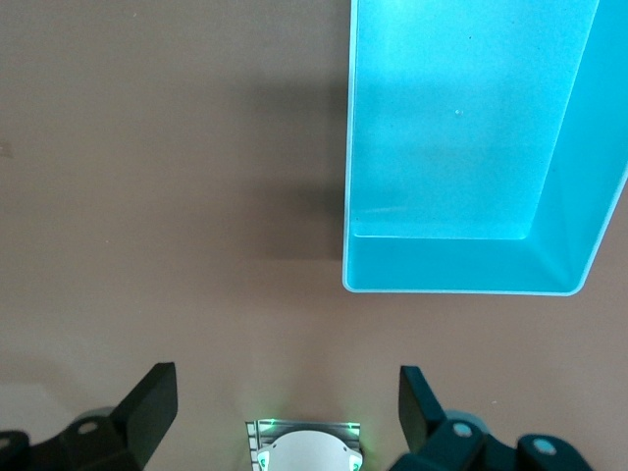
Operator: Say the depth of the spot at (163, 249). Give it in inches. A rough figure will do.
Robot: 19 in
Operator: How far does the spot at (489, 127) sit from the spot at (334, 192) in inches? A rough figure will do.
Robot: 7 in
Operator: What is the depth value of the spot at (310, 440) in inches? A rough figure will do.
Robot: 25 in
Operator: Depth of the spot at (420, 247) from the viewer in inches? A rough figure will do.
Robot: 18 in
